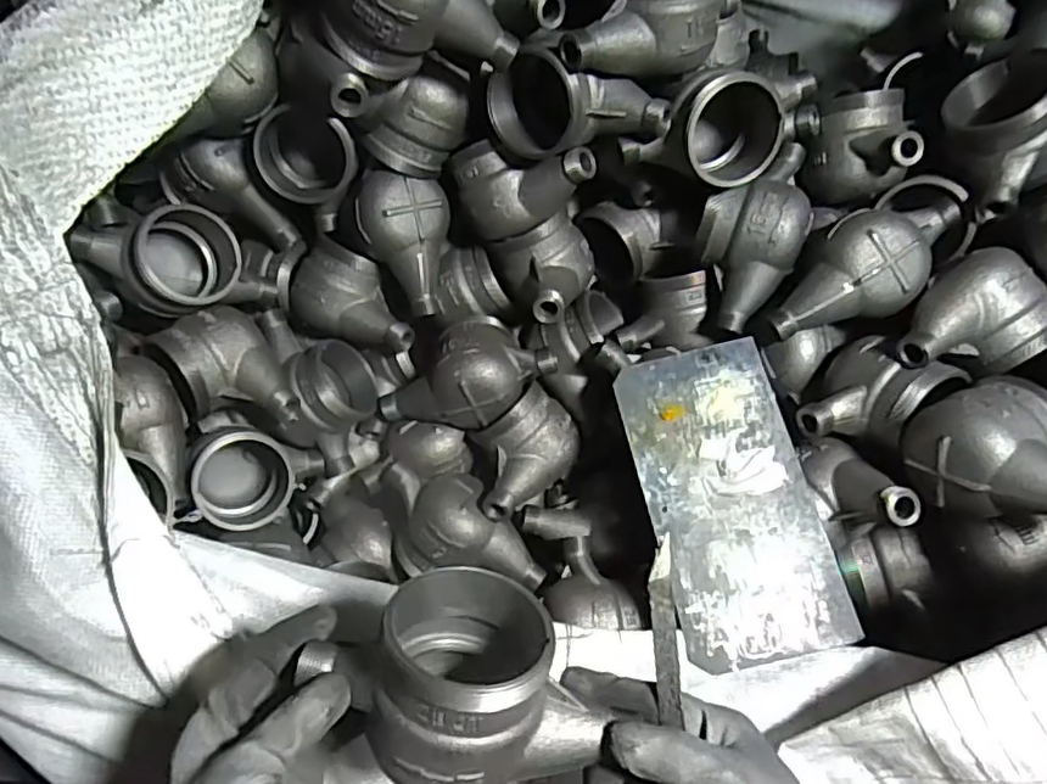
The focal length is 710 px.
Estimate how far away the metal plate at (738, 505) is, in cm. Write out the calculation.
Edges: (694, 349), (782, 660)
True size ≈ 24.6 cm
Apparent size = sqrt((782 - 694)^2 + (660 - 349)^2) = 323 px
Depth = focal length * true size / apparent size = 710 * 24.6 / 323 = 54.1 cm
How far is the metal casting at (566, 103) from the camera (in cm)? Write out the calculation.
Edges: (497, 138), (668, 103)
True size ≈ 13.2 cm
Apparent size = sqrt((668 - 497)^2 + (138 - 103)^2) = 175 px
Depth = focal length * true size / apparent size = 710 * 13.2 / 175 = 53.6 cm
